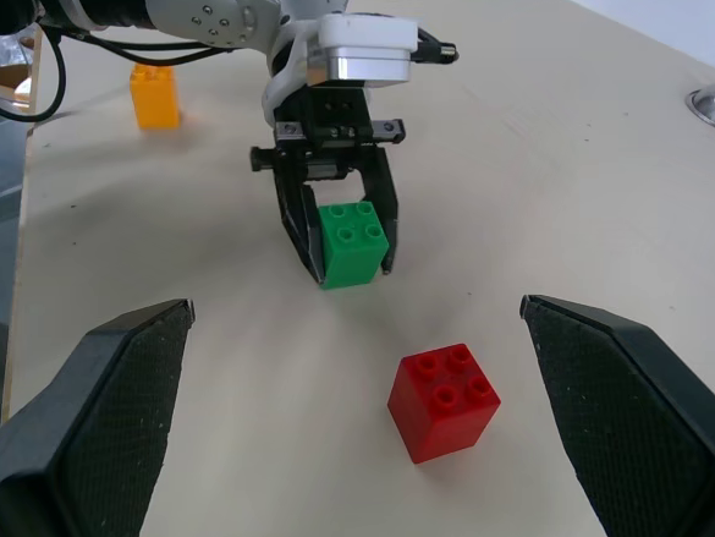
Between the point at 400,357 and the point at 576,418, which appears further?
the point at 400,357

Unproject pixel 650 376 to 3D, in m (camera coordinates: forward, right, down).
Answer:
(0.067, 0.040, 0.015)

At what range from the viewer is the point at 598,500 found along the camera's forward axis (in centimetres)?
7.6

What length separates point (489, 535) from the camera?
18.9 centimetres

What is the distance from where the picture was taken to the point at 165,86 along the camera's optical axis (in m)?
0.347

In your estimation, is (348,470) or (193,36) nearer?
(348,470)

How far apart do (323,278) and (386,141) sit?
8.9 cm

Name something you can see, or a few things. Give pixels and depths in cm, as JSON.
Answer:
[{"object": "orange-yellow cube", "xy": [154, 96], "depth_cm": 34.8}]

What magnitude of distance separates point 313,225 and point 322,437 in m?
0.109

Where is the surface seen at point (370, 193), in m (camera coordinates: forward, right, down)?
(0.285, 0.007, -0.044)

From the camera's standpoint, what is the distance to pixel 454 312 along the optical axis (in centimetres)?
27.0

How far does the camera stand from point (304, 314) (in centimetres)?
25.2

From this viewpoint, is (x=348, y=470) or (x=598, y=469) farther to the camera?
(x=348, y=470)

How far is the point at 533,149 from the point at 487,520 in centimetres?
32.3

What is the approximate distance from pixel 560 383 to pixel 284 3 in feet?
0.880

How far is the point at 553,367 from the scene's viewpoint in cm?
9.3

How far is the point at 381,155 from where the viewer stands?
0.936 ft

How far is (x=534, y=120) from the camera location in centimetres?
46.6
